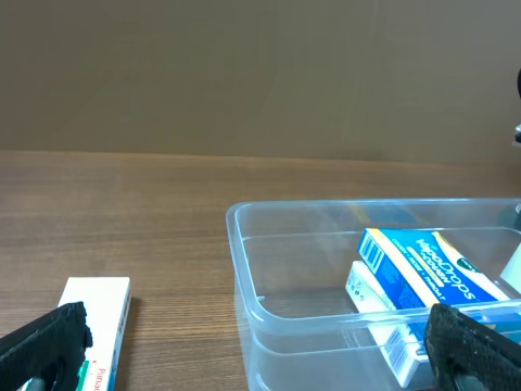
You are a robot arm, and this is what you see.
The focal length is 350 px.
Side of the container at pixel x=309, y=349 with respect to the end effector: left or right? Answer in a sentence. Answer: Aligning the TCP with the container requires a shift to the right.
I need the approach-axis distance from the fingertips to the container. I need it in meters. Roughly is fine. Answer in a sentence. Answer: The along-axis distance from the fingertips to the container works out to 0.08 m.
